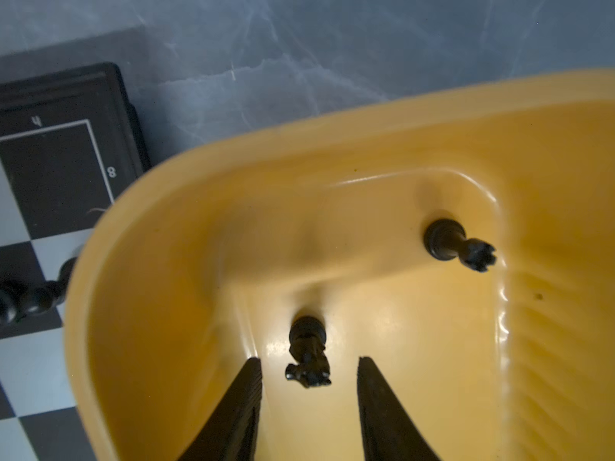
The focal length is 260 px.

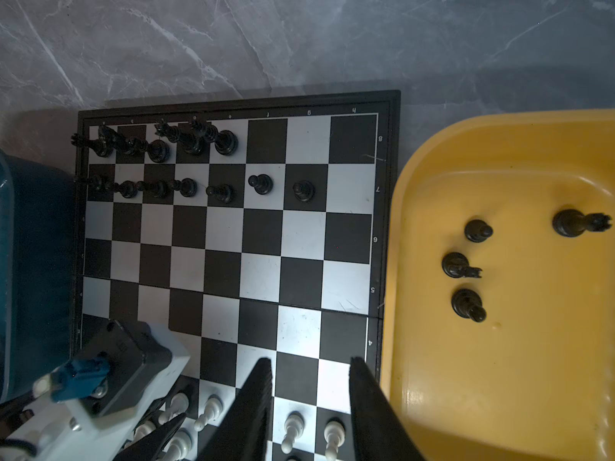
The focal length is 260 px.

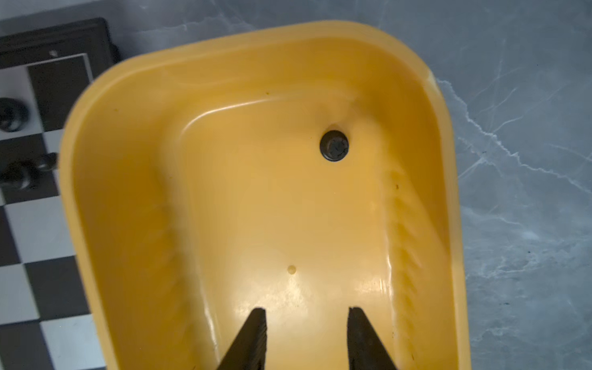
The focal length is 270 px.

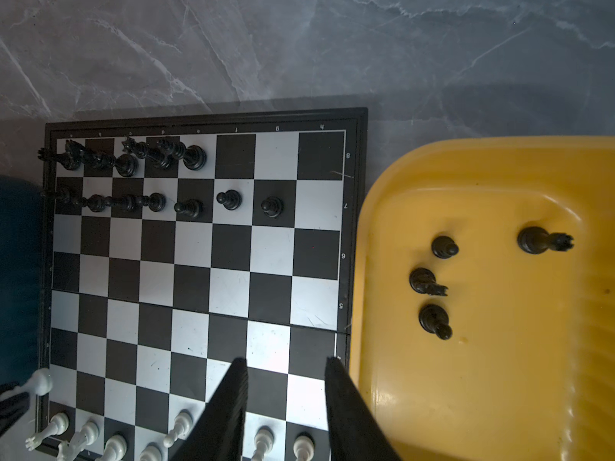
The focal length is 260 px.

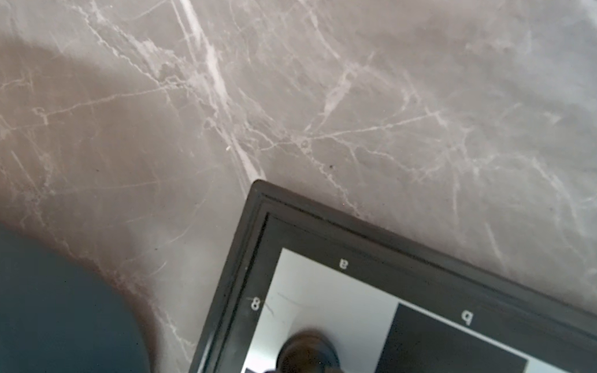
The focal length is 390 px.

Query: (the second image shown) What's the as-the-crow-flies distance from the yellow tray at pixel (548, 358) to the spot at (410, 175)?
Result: About 163 millimetres
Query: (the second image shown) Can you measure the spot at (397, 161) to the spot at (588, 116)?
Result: About 97 millimetres
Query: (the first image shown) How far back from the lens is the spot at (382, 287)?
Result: About 125 millimetres
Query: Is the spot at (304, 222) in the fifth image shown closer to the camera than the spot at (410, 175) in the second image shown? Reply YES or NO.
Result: YES
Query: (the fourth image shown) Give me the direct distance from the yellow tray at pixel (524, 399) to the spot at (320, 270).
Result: About 164 millimetres
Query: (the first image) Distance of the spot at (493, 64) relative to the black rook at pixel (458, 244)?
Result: About 74 millimetres
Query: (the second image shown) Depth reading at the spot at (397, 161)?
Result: About 190 millimetres
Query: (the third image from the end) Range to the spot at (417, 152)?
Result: About 126 millimetres
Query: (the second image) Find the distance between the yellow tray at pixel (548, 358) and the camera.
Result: About 182 millimetres
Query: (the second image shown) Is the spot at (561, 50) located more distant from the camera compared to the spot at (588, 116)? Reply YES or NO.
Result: YES
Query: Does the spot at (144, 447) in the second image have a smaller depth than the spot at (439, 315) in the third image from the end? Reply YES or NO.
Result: NO
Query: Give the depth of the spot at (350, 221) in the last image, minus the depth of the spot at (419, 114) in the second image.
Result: -91 millimetres
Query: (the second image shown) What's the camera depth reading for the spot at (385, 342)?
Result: About 149 millimetres
